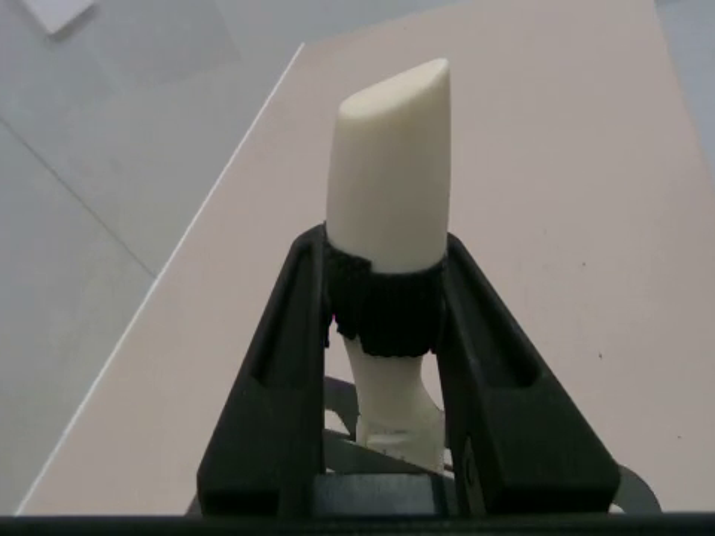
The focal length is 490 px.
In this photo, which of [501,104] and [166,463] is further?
[501,104]

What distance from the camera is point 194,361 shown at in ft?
1.677

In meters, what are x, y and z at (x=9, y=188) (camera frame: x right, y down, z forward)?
(-0.343, -0.078, 0.466)

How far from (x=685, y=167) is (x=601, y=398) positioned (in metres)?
0.254

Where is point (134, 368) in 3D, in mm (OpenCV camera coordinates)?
(-251, 113, 536)

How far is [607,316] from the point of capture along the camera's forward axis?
0.379m

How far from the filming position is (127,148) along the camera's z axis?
23.81 inches

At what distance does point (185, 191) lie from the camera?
2.277ft

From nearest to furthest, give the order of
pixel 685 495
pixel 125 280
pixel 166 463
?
pixel 685 495 < pixel 166 463 < pixel 125 280

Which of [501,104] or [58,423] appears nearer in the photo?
[58,423]

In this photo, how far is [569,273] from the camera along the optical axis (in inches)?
16.45

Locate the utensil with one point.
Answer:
(389, 151)

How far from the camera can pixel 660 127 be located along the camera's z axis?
0.503m

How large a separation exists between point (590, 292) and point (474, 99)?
37.5cm

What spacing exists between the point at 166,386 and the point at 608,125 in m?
0.548

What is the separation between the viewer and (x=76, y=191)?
53.2 centimetres

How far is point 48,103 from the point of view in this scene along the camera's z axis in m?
0.512

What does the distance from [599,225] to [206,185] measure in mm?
545
